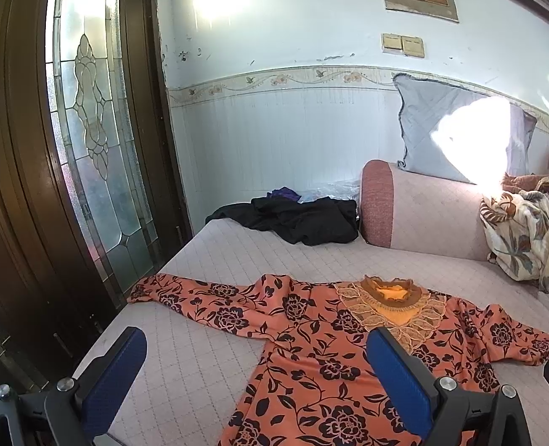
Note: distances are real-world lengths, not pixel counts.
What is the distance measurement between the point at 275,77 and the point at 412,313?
94.1cm

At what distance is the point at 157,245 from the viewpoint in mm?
1049

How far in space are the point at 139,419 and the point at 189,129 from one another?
115.1cm

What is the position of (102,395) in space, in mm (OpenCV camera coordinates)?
(-56, 56, 57)

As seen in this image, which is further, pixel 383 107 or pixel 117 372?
pixel 383 107

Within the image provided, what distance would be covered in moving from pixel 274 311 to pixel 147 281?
13.96 inches

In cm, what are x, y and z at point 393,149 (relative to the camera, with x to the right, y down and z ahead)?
(45.2, -28.7, 87.9)

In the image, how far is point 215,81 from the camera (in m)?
0.995

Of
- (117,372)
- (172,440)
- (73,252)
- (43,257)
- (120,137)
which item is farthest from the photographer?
(120,137)

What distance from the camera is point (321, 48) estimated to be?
820 millimetres

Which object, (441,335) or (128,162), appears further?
(128,162)

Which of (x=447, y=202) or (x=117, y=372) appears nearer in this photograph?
(x=117, y=372)

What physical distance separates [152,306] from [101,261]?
16.63 inches

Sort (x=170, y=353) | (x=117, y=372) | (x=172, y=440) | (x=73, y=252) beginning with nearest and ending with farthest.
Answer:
(x=117, y=372)
(x=172, y=440)
(x=170, y=353)
(x=73, y=252)

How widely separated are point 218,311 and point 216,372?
5.26 inches

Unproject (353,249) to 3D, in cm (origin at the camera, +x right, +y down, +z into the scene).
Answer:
(22.2, 7.2, 69.7)

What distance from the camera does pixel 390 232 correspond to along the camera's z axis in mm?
709

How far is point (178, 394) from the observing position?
316 millimetres

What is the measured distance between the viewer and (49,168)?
52.7cm

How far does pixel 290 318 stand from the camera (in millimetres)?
455

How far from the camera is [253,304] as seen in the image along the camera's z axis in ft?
1.636

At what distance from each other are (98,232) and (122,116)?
0.447m

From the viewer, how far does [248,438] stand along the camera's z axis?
0.822ft
